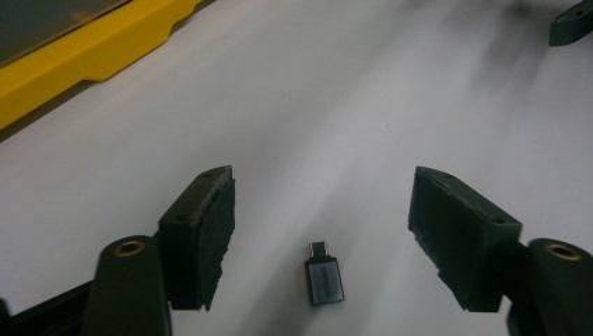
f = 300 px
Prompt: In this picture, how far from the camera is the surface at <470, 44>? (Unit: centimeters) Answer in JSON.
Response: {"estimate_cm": 24.4}

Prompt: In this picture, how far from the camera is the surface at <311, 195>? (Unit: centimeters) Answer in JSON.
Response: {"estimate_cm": 16.1}

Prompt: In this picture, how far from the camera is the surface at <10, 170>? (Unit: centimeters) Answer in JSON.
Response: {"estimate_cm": 14.8}

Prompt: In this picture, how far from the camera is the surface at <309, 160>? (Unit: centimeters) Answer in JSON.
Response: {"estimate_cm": 17.2}

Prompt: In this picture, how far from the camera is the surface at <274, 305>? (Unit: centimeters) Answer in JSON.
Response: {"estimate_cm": 13.1}

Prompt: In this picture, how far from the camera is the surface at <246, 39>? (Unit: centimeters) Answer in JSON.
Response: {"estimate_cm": 21.7}

